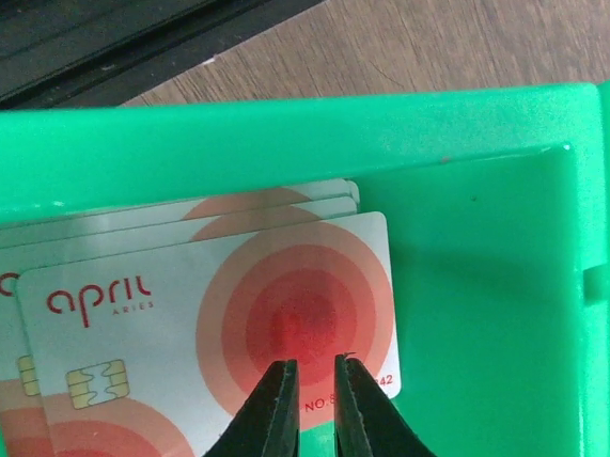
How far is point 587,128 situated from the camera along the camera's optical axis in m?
0.068

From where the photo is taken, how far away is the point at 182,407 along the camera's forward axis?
0.092 metres

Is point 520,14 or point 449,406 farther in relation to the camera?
point 520,14

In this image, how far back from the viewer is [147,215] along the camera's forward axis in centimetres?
8.8

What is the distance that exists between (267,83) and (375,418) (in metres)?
0.100

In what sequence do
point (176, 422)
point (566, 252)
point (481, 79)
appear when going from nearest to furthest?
point (566, 252) → point (176, 422) → point (481, 79)

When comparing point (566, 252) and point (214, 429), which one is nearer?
point (566, 252)

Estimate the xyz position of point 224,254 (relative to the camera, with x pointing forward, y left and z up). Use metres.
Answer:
(0.093, 0.018, -0.006)

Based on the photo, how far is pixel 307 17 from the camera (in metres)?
0.132

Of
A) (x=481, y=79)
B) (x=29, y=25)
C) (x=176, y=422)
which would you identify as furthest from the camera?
(x=481, y=79)

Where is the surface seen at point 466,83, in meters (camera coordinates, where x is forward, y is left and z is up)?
(0.156, -0.061, 0.055)

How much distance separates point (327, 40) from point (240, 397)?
0.109 m

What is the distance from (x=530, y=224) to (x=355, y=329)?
5.0cm

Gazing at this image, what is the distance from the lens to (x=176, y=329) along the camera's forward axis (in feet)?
0.297

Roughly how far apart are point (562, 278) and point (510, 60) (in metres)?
0.125

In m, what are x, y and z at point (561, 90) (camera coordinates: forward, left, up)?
(0.066, -0.041, 0.022)

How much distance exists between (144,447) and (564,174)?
99 mm

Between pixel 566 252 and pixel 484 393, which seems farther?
pixel 484 393

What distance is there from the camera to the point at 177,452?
9.3 centimetres

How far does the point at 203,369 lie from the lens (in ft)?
0.307

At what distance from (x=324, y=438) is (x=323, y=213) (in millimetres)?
69

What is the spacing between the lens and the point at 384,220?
108 millimetres

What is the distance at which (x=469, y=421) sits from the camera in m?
0.100
